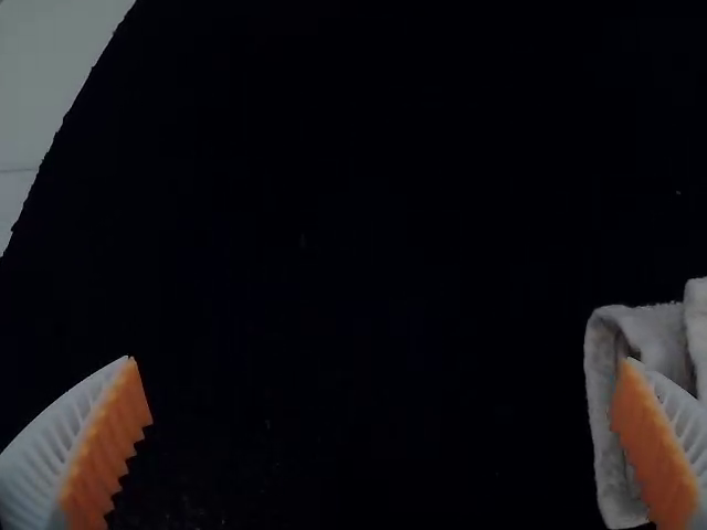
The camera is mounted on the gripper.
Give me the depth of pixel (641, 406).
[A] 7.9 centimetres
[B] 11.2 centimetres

B

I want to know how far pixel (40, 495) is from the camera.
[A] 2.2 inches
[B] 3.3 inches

B

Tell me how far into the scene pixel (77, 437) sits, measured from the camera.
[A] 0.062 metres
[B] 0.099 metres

B

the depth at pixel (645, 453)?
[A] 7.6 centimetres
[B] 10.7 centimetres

B

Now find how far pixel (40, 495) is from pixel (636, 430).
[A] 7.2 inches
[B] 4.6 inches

B

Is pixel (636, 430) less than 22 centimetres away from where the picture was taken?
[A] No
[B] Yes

B

